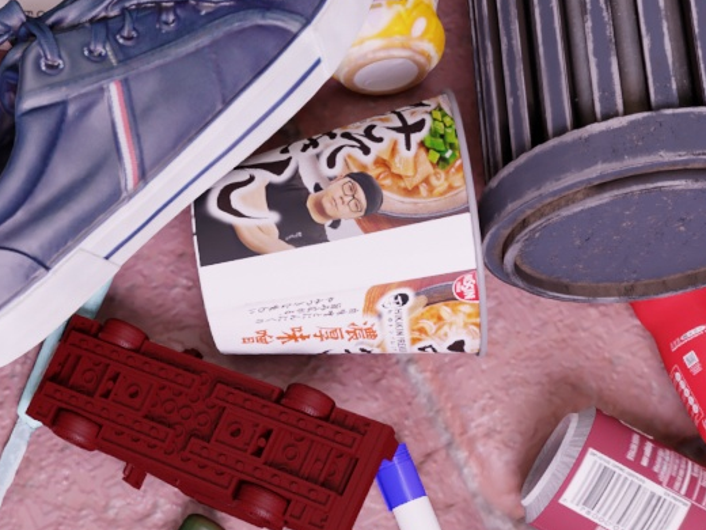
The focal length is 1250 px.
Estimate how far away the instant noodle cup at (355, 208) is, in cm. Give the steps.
Edge pixels: (191, 228), (479, 228)
Actual span ≈ 13.5 cm
Apparent span = 479 − 191 = 288 px
Distance = focal length × actual span / apparent span = 1250 × 13.5 / 288 = 58.6 cm
